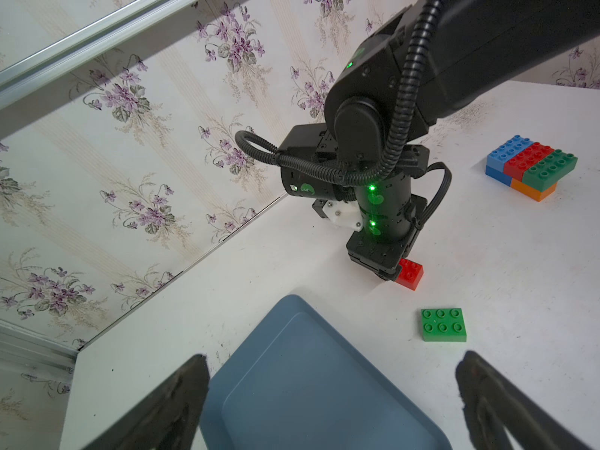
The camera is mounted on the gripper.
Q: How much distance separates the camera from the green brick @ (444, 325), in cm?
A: About 30.6 cm
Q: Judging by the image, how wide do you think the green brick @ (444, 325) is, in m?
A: About 0.049 m
